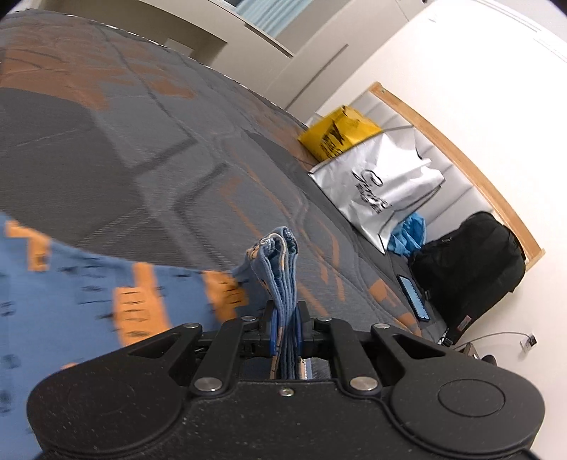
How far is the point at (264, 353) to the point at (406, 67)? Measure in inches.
~89.0 inches
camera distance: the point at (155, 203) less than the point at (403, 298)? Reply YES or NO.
YES
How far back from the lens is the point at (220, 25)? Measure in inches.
~47.4 inches
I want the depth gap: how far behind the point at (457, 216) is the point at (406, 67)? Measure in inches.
~18.1 inches
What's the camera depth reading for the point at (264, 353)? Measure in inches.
~3.9 inches
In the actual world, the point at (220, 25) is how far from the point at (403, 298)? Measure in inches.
~70.5 inches
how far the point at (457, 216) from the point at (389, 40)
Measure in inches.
~68.9 inches
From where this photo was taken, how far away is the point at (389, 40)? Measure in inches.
~66.4 inches
